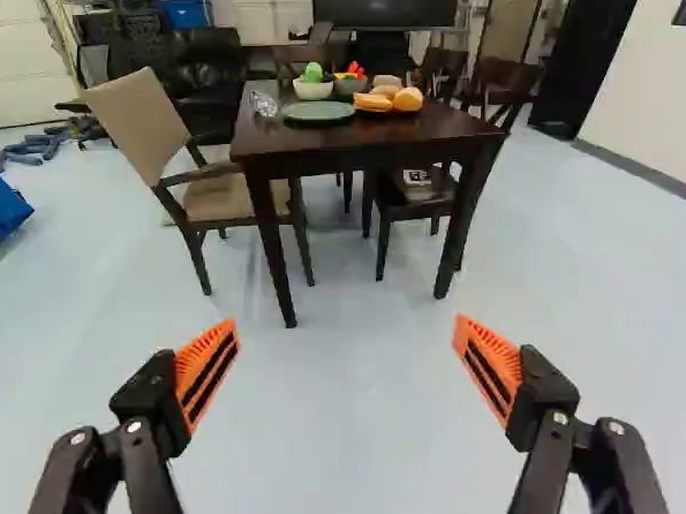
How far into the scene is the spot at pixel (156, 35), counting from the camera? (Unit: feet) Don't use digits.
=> ten feet
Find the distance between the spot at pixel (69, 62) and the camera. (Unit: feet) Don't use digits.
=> ten feet
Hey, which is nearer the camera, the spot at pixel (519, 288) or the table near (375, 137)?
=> the table near (375, 137)
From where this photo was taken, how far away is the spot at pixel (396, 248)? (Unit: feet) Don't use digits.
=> five feet
